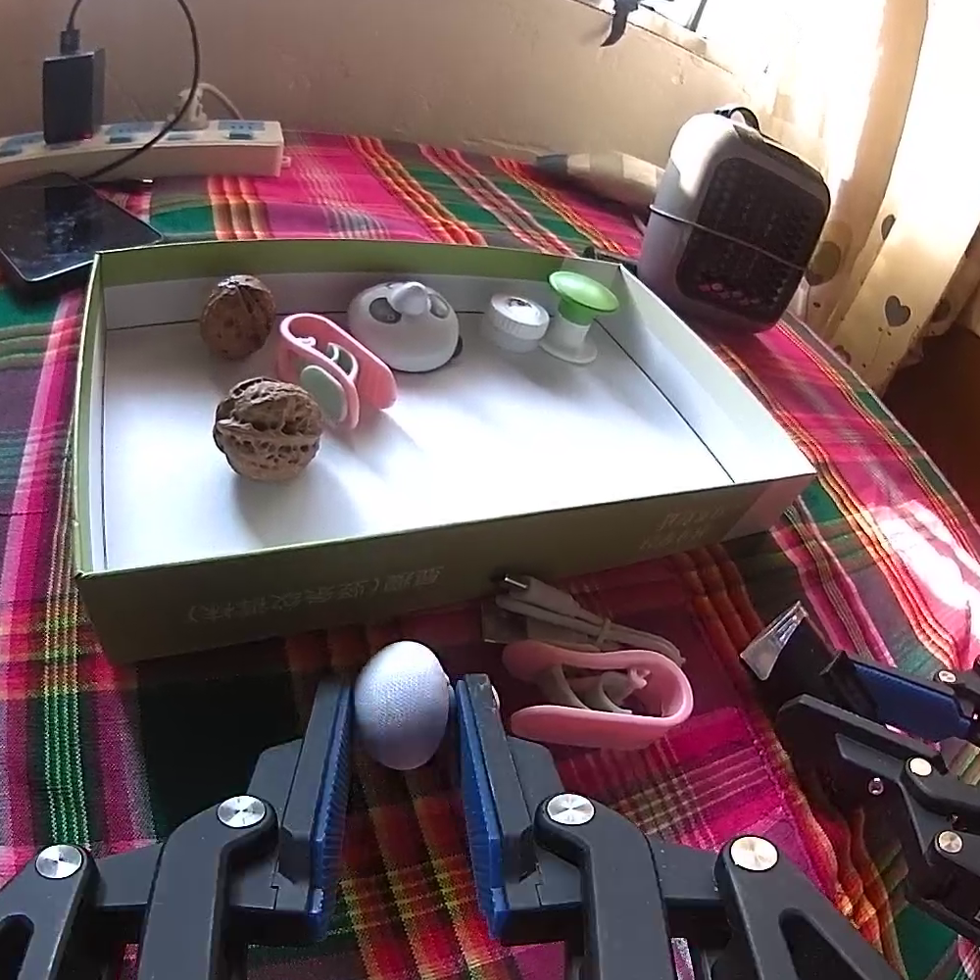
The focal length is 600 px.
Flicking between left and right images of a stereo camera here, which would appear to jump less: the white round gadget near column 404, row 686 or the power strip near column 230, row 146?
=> The power strip.
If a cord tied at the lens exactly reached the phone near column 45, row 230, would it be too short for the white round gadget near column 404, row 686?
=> No.
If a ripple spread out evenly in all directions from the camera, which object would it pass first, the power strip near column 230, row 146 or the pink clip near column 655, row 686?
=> The pink clip.
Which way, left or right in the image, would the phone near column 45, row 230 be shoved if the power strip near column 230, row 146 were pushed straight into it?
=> Left.
